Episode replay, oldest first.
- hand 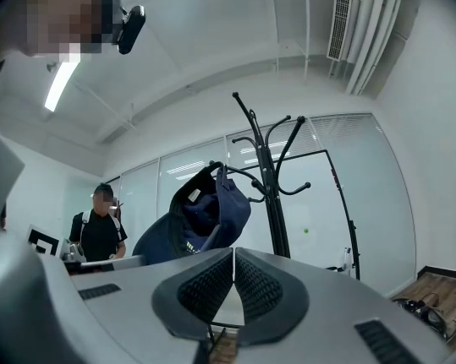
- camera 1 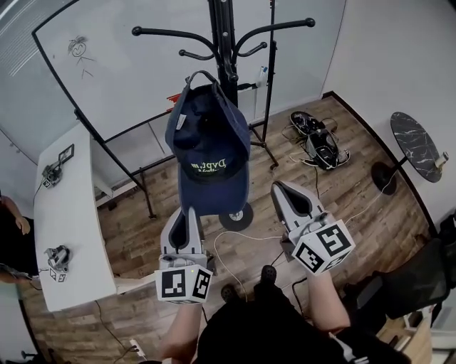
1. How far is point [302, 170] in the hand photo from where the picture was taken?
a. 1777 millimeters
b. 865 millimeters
b
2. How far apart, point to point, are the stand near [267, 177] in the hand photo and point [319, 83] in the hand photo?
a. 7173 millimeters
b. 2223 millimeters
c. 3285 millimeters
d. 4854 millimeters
b
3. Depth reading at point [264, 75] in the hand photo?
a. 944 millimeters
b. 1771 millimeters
b
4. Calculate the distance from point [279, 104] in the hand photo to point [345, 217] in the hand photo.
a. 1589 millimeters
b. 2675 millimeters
a
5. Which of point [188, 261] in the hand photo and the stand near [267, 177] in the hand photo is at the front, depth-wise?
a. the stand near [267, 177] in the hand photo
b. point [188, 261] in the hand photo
b
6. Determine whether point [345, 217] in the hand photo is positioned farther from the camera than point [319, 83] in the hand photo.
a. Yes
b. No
b
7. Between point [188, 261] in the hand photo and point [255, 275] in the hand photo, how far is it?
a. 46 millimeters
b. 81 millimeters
a
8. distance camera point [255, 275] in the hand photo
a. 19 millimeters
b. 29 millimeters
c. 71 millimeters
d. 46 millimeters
c
